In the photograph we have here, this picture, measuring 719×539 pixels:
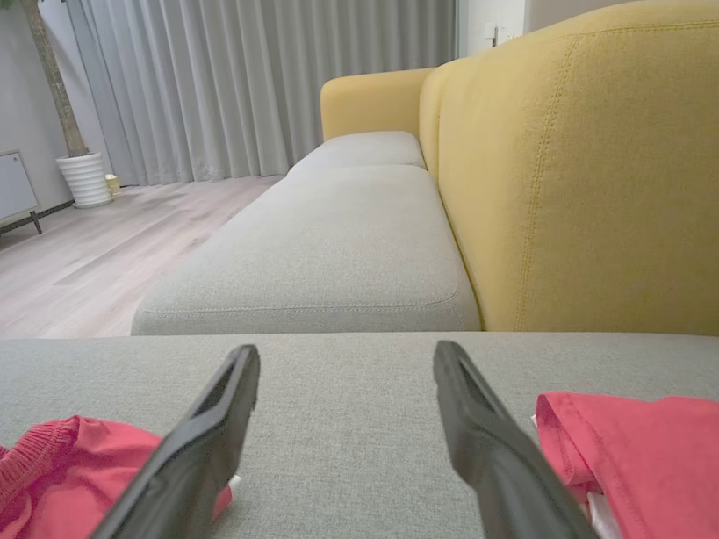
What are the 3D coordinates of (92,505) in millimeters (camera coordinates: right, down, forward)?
(-149, 131, 218)

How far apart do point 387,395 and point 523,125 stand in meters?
0.36

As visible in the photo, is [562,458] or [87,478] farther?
[562,458]

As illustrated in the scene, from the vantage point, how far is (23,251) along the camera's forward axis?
2297mm

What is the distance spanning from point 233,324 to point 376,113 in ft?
7.88

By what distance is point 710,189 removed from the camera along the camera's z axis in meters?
0.48

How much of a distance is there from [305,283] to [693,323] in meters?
0.52

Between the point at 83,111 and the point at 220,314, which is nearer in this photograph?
the point at 220,314

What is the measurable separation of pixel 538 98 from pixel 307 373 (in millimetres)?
398

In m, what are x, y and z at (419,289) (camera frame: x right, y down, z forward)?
(0.089, 0.030, 0.657)

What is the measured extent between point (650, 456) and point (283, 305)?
19.64 inches

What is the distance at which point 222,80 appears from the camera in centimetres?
367.2

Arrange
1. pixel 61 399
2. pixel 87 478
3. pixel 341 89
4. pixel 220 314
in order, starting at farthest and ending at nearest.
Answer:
pixel 341 89
pixel 220 314
pixel 61 399
pixel 87 478

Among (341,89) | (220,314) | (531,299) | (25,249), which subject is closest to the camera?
(531,299)

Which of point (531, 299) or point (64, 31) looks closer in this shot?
point (531, 299)

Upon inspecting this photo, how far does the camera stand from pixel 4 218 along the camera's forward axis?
7.801ft

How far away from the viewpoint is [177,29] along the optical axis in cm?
356.6

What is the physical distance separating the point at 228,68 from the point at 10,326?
9.416 ft

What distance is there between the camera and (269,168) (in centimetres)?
390.7

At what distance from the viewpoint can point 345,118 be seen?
2844 mm

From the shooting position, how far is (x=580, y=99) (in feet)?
1.57

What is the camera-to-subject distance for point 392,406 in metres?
0.34

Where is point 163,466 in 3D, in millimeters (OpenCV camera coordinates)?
(-33, 33, 68)
